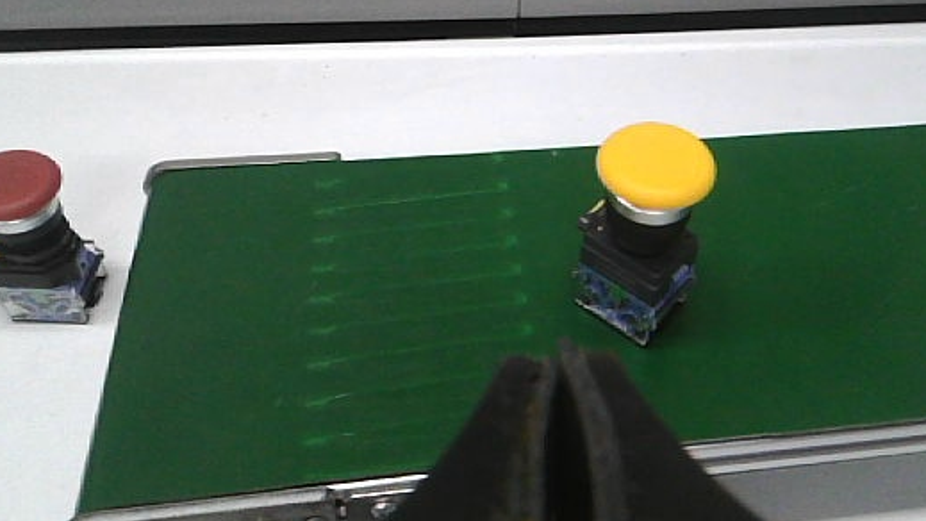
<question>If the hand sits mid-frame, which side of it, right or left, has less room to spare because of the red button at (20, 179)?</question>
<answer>Left.</answer>
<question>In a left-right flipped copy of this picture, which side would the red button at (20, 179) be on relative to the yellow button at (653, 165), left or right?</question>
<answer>Right.</answer>
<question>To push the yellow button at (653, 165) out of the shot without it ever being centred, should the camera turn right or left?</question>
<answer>Left.</answer>
